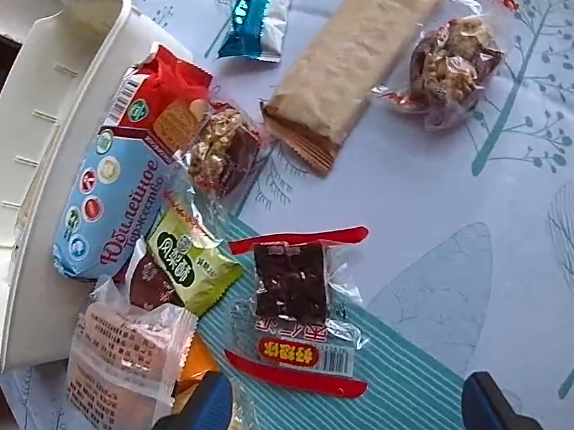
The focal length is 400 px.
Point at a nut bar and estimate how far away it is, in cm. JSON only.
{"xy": [292, 280], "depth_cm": 20.2}
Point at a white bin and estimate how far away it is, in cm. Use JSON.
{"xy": [75, 56], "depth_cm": 33.7}
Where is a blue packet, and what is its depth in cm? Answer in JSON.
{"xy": [260, 9], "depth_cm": 22.4}
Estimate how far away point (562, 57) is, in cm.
17.2
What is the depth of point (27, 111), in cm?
32.5
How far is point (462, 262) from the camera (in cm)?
19.0
